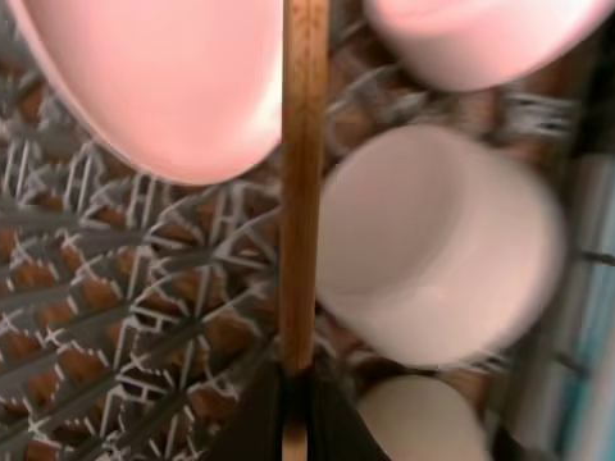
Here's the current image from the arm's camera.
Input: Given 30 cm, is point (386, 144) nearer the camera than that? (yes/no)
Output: Yes.
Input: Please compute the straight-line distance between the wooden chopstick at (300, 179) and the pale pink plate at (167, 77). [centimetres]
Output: 14.6
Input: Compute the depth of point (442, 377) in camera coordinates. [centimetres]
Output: 27.7
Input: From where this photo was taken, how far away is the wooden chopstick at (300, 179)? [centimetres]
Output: 7.2
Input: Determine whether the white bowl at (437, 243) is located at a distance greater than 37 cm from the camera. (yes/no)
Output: No.
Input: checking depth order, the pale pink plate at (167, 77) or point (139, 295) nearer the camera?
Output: pale pink plate at (167, 77)
